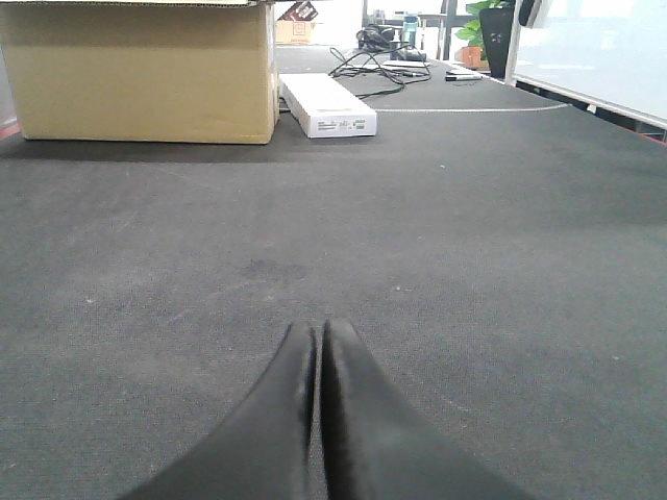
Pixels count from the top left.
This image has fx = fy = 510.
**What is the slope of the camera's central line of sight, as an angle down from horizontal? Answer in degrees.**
around 26°

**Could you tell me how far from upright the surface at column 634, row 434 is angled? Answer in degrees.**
around 90°

